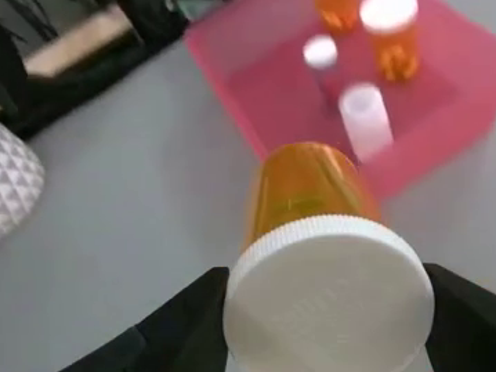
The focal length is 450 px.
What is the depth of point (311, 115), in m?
0.42
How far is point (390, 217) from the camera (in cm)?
33.9
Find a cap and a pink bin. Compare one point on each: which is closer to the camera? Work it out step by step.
Cap: at (328, 317), depth: about 9.2 cm
Pink bin: at (245, 40), depth: about 46.3 cm
Depths: 9.2 < 46.3
Closer to the camera: cap
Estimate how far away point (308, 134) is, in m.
0.41
